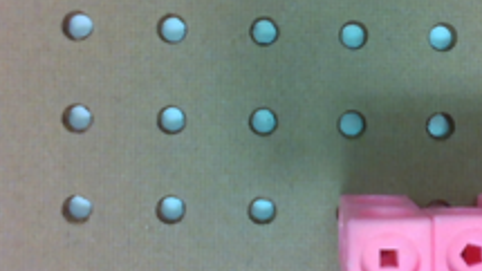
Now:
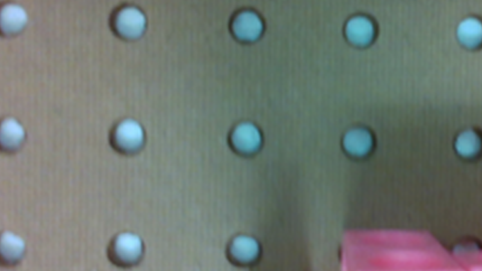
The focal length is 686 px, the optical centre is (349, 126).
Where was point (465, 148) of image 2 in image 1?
[435, 130]
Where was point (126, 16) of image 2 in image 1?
[170, 24]
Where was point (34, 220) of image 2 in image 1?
[98, 185]
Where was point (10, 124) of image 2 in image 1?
[79, 109]
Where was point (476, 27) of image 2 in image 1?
[444, 33]
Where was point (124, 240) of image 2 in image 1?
[169, 202]
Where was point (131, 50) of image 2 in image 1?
[174, 51]
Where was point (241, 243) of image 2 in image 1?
[259, 204]
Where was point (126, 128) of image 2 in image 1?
[170, 113]
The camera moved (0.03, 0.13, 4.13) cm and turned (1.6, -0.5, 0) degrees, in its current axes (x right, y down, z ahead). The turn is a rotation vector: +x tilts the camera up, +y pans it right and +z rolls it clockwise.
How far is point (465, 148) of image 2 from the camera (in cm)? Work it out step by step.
Same point in image 1: (435, 130)
Lens distortion: small
Without the rotation = (435, 130) rotated by (-1.6, 0.5, 0) degrees = (441, 149)
Disparity in x = 441 − 465 = -24 px
Pixels from centre = 441 − 349 = 92 px
Depth = (focal length × move right − pixels from centre × move ahead) ÷ disparity = (686 × 0.03 − 92 × 4.13) ÷ (-24) = (20.58 − 379.96) ÷ (-24) = -359.38 ÷ (-24) = 15.0 cm
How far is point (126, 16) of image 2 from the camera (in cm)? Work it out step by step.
Same point in image 1: (170, 24)
Lens distortion: small
Without the rotation = (170, 24) rotated by (-1.6, 0.5, 0) degrees = (177, 44)
Disparity in x = 177 − 126 = 51 px
Pixels from centre = 177 − 349 = -172 px
Depth = (focal length × move right − pixels from centre × move ahead) ÷ disparity = (686 × 0.03 − (-172) × 4.13) ÷ 51 = (20.58 − (-710.36)) ÷ 51 = 730.94 ÷ 51 = 14.3 cm
